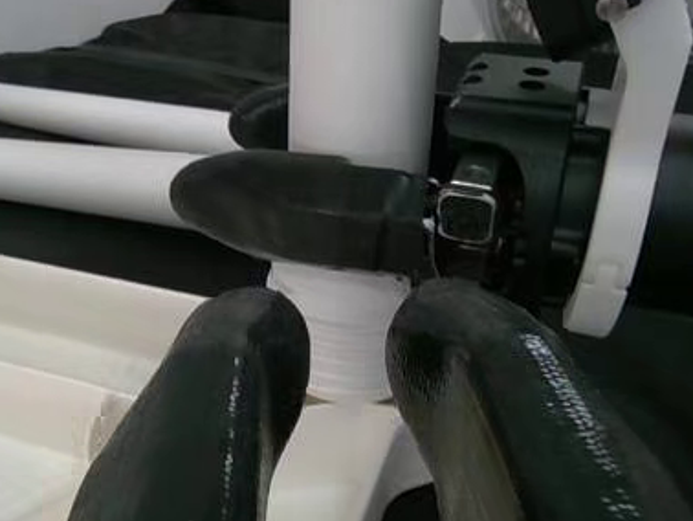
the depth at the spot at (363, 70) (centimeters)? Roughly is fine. Somewhere near 17 centimeters.
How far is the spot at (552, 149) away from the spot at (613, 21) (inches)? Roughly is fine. 1 inch
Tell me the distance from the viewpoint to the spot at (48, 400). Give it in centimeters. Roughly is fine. Somewhere near 23 centimeters.
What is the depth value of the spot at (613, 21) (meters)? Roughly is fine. Its depth is about 0.15 meters.
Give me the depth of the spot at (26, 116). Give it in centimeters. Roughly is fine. 46 centimeters or so.
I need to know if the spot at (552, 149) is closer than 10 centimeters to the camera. no
